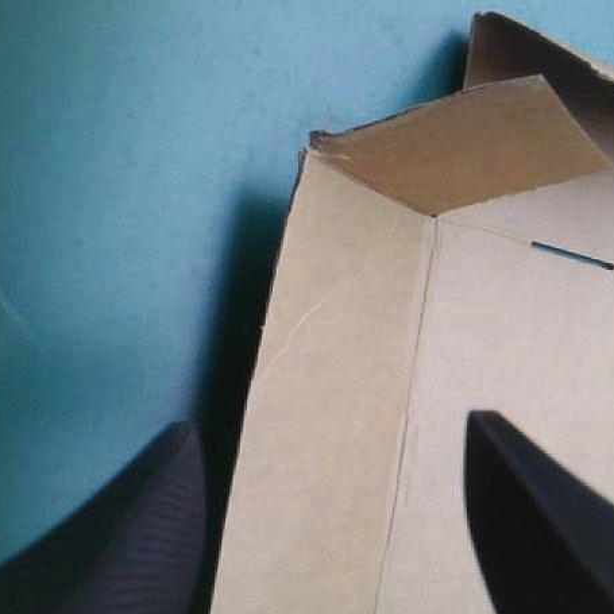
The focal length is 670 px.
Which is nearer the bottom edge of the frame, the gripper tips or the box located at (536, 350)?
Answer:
the gripper tips
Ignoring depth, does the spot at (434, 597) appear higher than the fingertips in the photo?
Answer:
no
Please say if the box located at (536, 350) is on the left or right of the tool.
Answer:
right
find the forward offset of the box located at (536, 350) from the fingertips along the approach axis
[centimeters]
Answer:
23 centimeters
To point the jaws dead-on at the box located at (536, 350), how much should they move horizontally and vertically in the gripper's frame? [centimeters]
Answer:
right by 11 centimeters, then down by 9 centimeters
